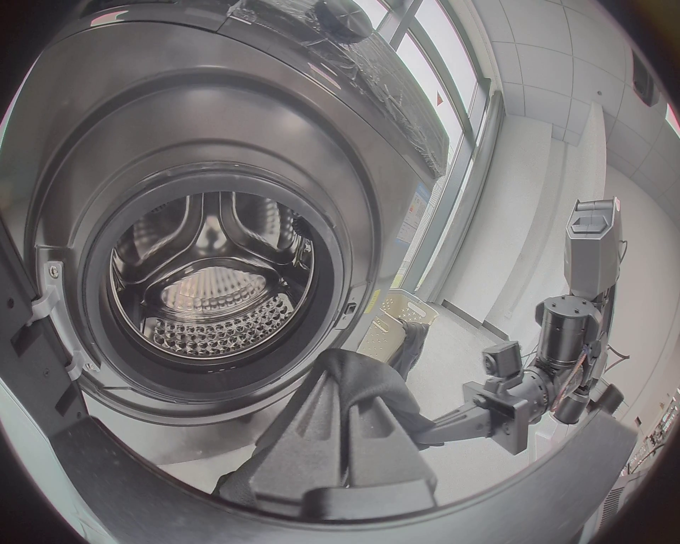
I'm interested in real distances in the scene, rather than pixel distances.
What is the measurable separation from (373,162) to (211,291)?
1.576 ft

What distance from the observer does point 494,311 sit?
1886 millimetres

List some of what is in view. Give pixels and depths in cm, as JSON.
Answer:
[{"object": "drum", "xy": [206, 283], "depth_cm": 41.0}]

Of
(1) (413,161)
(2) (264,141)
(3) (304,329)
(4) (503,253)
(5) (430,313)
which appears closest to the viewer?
(2) (264,141)

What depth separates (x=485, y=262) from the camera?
1.781 m

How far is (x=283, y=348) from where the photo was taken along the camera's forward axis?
1.028 ft

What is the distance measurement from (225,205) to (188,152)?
0.299 metres

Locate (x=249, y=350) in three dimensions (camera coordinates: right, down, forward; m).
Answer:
(-0.171, 0.148, 0.312)

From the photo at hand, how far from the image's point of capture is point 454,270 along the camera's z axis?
2.026 metres

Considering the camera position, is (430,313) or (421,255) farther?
(421,255)

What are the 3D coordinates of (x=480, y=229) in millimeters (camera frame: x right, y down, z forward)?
(1635, -496, 1796)

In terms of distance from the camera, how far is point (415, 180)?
258mm

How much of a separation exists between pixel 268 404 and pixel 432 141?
1.781 ft

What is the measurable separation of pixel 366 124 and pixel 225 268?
44.3cm

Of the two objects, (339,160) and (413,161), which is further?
(413,161)

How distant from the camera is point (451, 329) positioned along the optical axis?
1622mm

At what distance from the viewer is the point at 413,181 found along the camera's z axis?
0.842ft

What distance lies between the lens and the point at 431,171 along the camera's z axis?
0.271m
